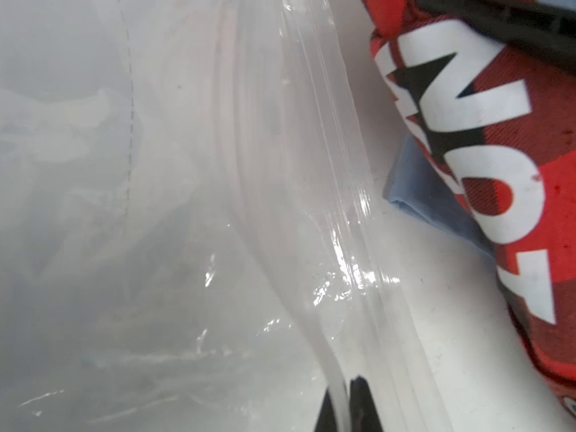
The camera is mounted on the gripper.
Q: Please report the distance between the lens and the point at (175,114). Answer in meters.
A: I'd estimate 0.215 m.
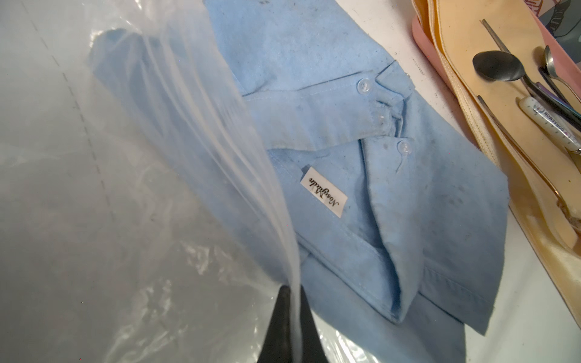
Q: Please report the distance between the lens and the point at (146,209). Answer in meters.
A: I'd estimate 0.121 m.
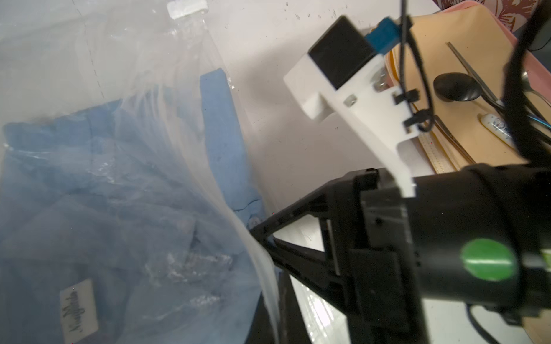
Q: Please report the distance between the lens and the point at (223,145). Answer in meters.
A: I'd estimate 0.185 m.
